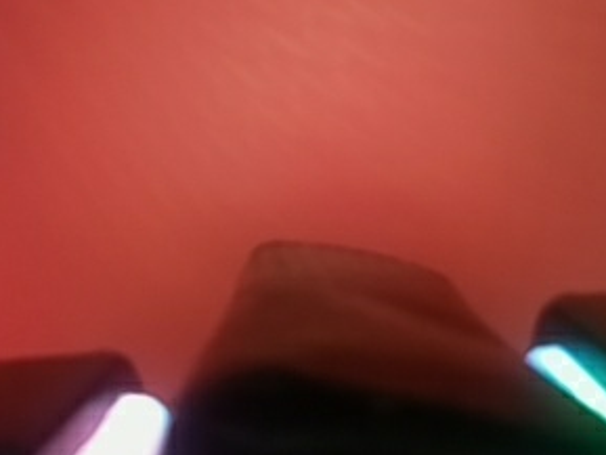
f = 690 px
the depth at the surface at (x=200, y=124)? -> 5.5 inches
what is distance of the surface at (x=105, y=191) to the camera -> 5.5 inches
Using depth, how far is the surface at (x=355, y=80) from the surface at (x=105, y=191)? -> 2.2 inches
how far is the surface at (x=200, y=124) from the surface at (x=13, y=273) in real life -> 1.9 inches
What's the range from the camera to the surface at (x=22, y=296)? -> 5.7 inches
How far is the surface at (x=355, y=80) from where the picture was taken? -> 5.4 inches
